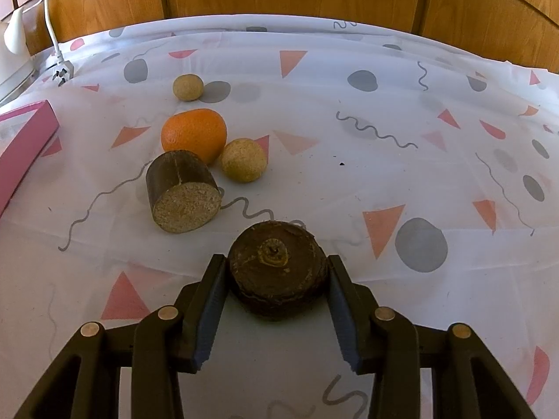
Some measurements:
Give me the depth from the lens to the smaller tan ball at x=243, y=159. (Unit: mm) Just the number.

147

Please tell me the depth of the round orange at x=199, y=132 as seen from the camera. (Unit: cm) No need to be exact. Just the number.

15

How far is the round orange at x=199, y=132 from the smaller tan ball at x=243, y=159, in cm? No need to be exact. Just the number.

3

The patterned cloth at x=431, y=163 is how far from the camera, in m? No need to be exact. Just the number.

0.17

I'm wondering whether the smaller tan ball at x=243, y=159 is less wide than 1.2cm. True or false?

False.

